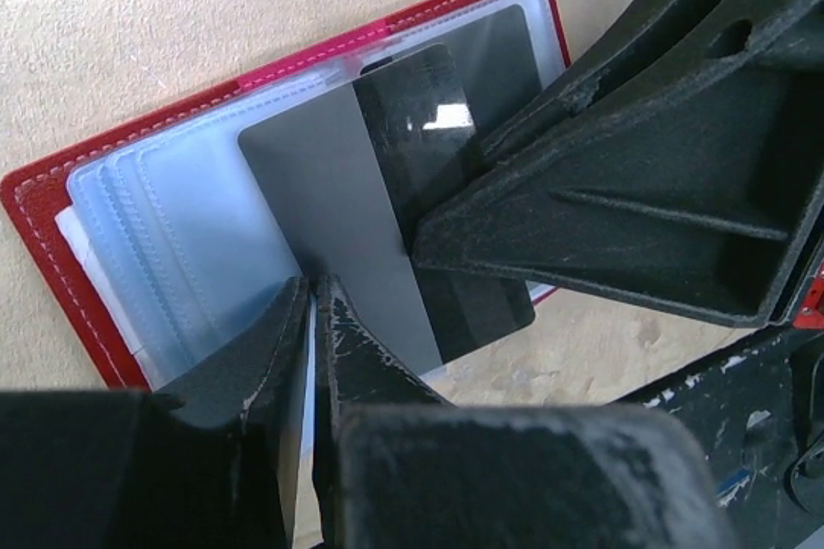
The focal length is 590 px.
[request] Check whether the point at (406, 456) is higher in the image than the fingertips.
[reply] No.
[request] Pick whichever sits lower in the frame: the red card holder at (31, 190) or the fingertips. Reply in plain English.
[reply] The fingertips are lower in the frame.
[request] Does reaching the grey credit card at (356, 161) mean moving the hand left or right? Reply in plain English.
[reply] I'd say right.
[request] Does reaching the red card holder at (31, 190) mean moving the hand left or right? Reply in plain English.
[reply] I'd say left.
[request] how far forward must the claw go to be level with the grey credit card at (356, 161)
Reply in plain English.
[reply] That'd be 0.021 m.
